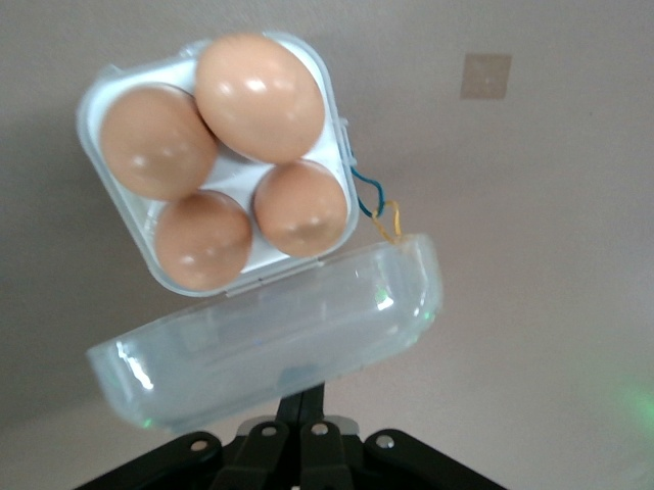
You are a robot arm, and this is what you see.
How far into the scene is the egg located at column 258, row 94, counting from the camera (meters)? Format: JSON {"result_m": 0.141}
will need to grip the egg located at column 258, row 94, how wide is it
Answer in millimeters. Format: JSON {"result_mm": 51}
